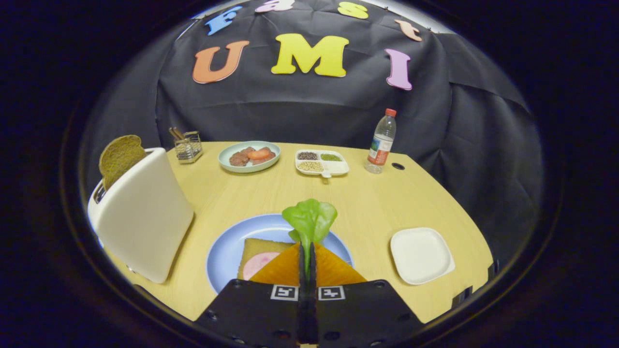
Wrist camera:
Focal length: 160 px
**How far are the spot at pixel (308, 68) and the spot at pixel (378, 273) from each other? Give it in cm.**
86.0 cm

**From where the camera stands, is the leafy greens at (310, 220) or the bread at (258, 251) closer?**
The leafy greens

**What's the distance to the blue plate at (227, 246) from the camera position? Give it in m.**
0.185 m

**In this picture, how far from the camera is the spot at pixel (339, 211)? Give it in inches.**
12.4 in

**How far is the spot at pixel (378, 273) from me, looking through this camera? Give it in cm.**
17.7 cm

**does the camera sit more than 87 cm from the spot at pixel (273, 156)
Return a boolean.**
False

